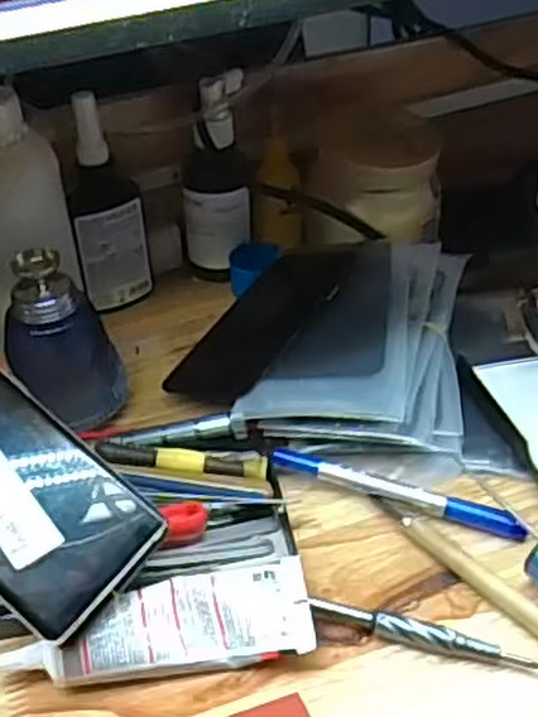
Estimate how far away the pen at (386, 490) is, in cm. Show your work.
Edge pixels: (269, 456), (528, 531)
Physical size across the line of sight ≈ 13.7 cm
Size in the image = √((528 - 269)² + (531 - 456)²) = 270 px
Focal length ≈ 830 px
Distance = focal length · physical size / size in the image = 830 · 13.7 / 270 = 42.1 cm
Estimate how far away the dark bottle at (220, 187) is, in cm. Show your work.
Edge pixels: (216, 76), (216, 279)
Physical size across the line of sight ≈ 14.4 cm
Size in the image = 279 - 76 = 203 px
Distance = focal length · physical size / size in the image = 830 · 14.4 / 203 = 58.9 cm
